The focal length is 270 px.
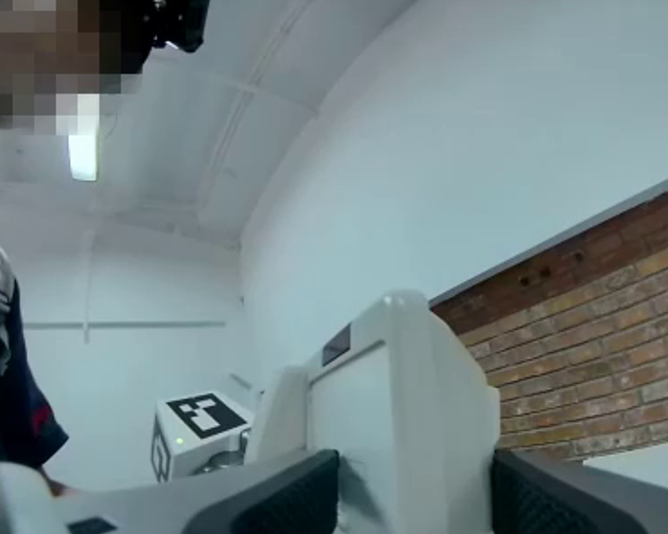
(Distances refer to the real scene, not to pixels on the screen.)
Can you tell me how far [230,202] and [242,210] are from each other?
15.6cm

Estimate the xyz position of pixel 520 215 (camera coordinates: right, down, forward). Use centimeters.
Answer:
(53.4, -17.6, 68.9)

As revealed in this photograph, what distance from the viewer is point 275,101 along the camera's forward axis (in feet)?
6.381

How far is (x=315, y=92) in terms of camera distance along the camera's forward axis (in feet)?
6.190

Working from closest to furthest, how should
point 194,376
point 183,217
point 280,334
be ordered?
point 280,334 → point 194,376 → point 183,217

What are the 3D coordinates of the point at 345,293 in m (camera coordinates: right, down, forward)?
(0.055, 0.128, 1.375)

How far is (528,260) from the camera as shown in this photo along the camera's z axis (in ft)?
2.523

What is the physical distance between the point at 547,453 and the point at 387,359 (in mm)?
988

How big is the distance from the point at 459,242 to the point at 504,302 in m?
0.267

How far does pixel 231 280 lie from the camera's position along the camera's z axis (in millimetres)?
2929

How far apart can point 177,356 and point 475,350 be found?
2.415 metres

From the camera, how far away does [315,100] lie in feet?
6.340

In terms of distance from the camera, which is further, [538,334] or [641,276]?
[538,334]

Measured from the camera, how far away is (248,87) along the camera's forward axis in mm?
1798

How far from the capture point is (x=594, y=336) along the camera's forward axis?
1.772 feet

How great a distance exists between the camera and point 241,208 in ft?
9.239

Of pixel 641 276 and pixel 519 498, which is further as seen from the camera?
pixel 641 276

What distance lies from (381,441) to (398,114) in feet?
4.696

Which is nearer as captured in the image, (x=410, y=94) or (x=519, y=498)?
(x=519, y=498)

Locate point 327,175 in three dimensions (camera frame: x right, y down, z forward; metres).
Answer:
(-0.050, -0.549, 1.694)

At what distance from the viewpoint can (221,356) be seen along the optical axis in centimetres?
246.8

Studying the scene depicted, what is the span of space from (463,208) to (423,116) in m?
0.508

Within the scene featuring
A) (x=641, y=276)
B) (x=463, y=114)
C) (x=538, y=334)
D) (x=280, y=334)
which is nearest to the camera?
(x=641, y=276)
